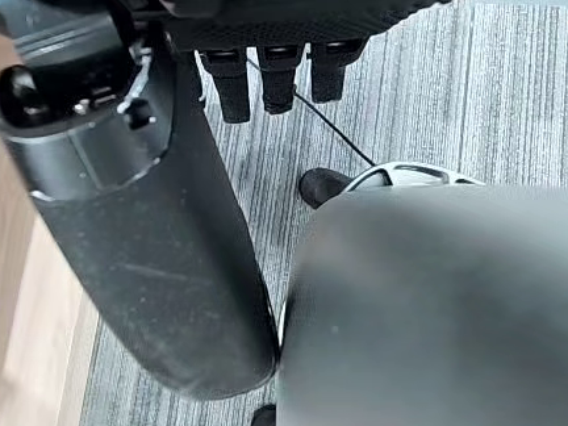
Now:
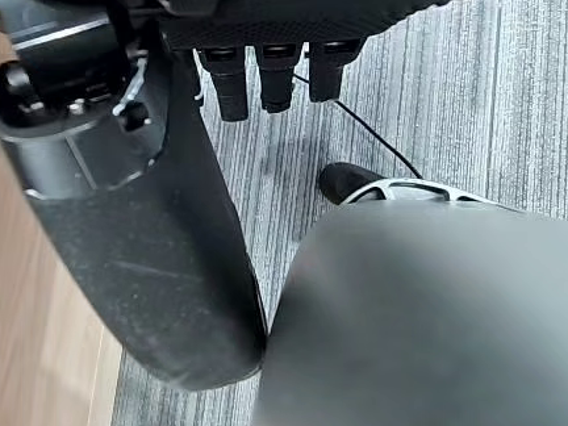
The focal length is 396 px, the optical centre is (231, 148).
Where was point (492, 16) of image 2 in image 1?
[464, 35]
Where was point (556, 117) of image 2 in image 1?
[521, 132]
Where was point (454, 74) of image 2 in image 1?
[428, 87]
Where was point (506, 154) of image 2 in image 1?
[475, 165]
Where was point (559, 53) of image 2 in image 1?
[524, 72]
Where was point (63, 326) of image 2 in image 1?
[30, 333]
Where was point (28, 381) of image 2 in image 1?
out of view
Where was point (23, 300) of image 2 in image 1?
out of view
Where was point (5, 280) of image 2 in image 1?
out of view
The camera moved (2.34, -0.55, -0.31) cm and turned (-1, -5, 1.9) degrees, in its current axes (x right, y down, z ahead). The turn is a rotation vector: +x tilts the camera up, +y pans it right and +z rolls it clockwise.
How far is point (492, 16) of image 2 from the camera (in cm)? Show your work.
Same point in image 1: (464, 35)
Lens distortion: small
Without the rotation = (464, 35) rotated by (1, 5, -1.9) degrees = (510, 12)
Parallax in x = 510 - 492 = 18 px
Pixels from centre = 510 - 231 = 279 px
Depth = (focal length * move right - pixels from centre * move ahead) / parallax = (396 * 2.34 - 279 * (-0.31)) / 18 = (926.64 - (-86.49)) / 18 = 1013.13 / 18 = 56.3 cm
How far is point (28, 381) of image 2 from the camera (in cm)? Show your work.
Same point in image 1: out of view, so can't triangulate
Depth: about 58.1 cm
